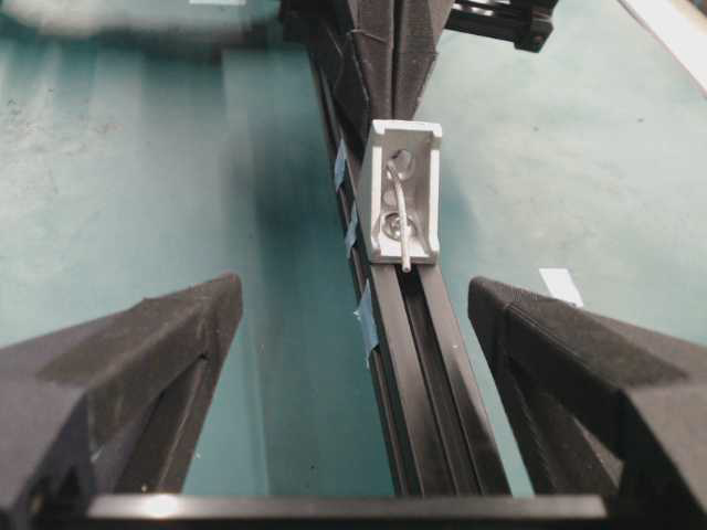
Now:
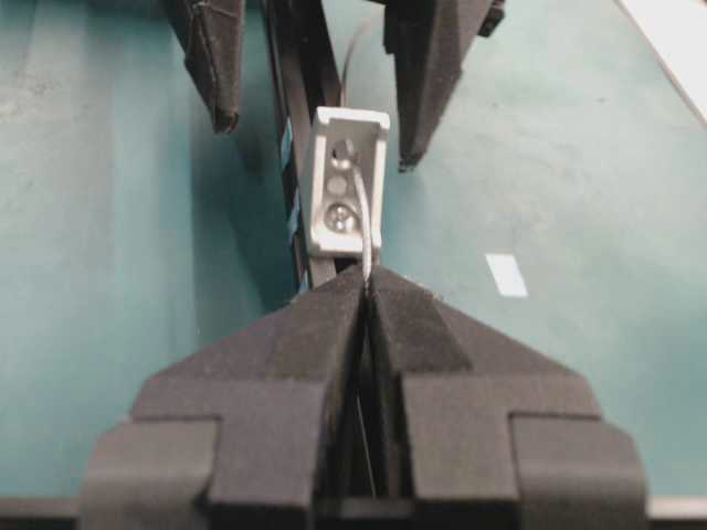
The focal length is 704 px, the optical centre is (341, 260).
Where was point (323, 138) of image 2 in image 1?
[379, 149]
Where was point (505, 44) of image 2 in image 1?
[540, 72]
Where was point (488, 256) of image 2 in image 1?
[542, 270]
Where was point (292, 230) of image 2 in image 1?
[350, 244]
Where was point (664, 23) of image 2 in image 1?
[697, 47]
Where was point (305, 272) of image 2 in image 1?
[366, 280]
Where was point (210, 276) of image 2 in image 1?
[271, 294]
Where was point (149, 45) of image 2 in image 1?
[202, 87]
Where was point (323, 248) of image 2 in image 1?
[383, 254]
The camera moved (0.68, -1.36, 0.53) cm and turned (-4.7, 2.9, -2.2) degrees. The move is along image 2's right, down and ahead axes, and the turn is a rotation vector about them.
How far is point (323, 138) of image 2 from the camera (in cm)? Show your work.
Same point in image 1: (379, 149)
Lens distortion: small
Corrected for the turn = (379, 149) rotated by (4.7, -2.9, 2.2) degrees = (349, 90)
Parallax in y = 90 − 138 = -48 px
Pixels from centre = 90 − 260 = -170 px
Depth = (focal length × move down − pixels from centre × move ahead) ÷ parallax = (704 × (-1.36) − (-170) × 0.53) ÷ (-48) = (-957.44 − (-90.1)) ÷ (-48) = -867.34 ÷ (-48) = 18.1 cm
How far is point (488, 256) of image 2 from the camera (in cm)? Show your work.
Same point in image 1: (542, 270)
Lens distortion: small
Corrected for the turn = (542, 270) rotated by (4.7, -2.9, 2.2) degrees = (505, 219)
Parallax in y = 219 − 256 = -37 px
Pixels from centre = 219 − 260 = -41 px
Depth = (focal length × move down − pixels from centre × move ahead) ÷ parallax = (704 × (-1.36) − (-41) × 0.53) ÷ (-37) = (-957.44 − (-21.73)) ÷ (-37) = -935.71 ÷ (-37) = 25.3 cm
